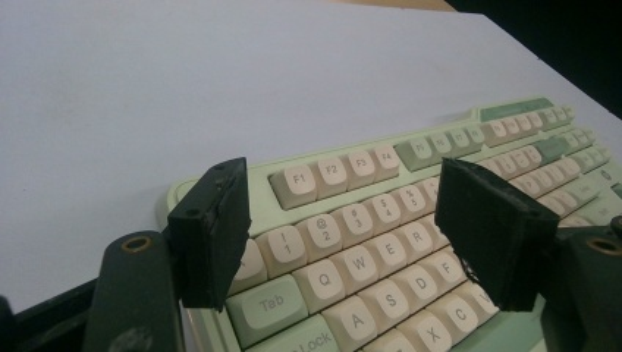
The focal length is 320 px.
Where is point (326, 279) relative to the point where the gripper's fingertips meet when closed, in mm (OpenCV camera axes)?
(-4, 40, 17)

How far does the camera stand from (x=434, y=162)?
19.9cm

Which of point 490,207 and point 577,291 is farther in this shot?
point 490,207

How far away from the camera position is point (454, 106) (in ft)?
1.035

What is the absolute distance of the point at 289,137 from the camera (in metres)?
0.221

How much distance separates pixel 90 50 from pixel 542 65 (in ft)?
1.844

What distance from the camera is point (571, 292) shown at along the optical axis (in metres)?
0.060

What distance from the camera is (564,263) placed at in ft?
0.205

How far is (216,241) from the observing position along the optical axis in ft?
0.238

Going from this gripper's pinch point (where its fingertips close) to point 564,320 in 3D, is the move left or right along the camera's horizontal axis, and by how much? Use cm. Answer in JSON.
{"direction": "right", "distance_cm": 3.9}

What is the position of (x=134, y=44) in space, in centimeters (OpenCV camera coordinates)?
(-12.9, -9.6, 23.1)

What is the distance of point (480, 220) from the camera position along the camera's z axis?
82mm

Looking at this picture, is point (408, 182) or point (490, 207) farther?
point (408, 182)

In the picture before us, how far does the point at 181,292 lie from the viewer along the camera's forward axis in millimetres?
71

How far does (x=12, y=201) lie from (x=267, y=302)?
12.6 centimetres

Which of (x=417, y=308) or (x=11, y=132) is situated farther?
(x=11, y=132)

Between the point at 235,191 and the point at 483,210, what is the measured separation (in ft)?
0.212

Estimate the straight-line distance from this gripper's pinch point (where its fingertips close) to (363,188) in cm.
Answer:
5.9

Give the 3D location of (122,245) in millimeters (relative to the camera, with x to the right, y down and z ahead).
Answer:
(-41, 15, 68)

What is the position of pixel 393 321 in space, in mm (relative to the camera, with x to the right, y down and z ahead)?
(34, 59, 129)

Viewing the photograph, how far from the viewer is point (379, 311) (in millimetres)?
129

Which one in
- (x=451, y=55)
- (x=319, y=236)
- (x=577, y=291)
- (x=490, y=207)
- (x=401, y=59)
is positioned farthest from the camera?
(x=451, y=55)

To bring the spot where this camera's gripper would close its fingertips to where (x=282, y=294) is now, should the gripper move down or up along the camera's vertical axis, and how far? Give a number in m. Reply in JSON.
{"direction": "down", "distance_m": 0.042}

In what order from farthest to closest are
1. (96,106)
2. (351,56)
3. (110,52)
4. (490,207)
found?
(351,56)
(110,52)
(96,106)
(490,207)

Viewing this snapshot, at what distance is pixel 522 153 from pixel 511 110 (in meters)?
0.064

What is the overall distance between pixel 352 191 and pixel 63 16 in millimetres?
242

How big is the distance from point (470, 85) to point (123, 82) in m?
0.338
